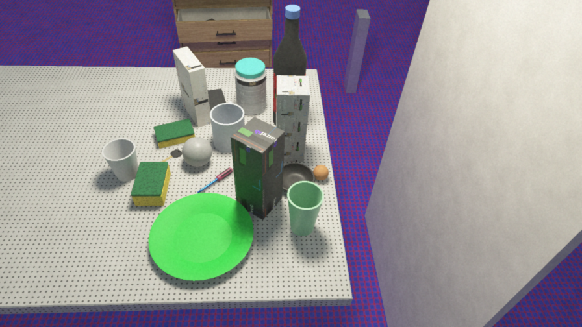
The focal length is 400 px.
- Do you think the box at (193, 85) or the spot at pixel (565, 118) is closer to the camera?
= spot at pixel (565, 118)
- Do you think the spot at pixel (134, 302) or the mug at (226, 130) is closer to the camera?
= spot at pixel (134, 302)
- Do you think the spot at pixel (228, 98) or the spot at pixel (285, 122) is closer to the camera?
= spot at pixel (285, 122)
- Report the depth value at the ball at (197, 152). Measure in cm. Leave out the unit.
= 86.9
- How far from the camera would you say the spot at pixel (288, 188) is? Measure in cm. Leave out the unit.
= 87.8
